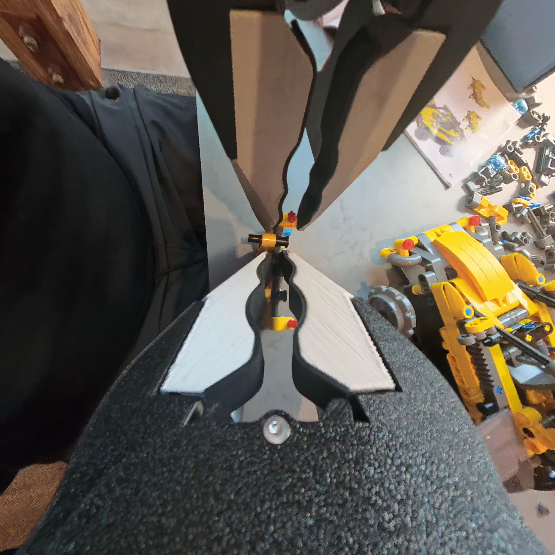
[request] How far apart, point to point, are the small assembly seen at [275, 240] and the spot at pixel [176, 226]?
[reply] 16.2 centimeters.
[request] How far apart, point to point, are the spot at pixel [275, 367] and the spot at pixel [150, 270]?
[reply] 15.4 centimeters.
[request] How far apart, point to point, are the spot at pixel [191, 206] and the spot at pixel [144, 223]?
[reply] 6.2 centimeters.
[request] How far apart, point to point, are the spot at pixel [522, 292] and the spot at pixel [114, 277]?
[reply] 29.3 centimeters.
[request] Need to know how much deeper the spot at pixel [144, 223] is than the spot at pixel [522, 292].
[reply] 7.4 centimeters.
